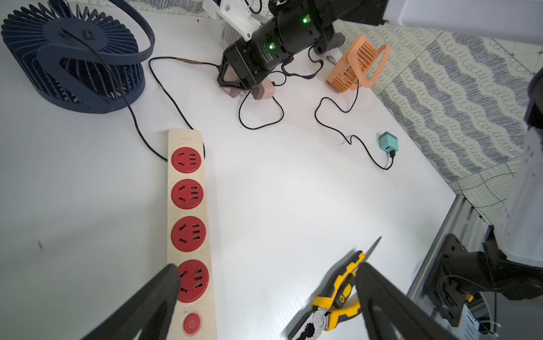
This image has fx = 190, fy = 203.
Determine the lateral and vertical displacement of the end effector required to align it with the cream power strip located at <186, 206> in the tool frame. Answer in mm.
left 96 millimetres, down 53 millimetres
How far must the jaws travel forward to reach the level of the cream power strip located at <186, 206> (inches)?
approximately 4.6 inches
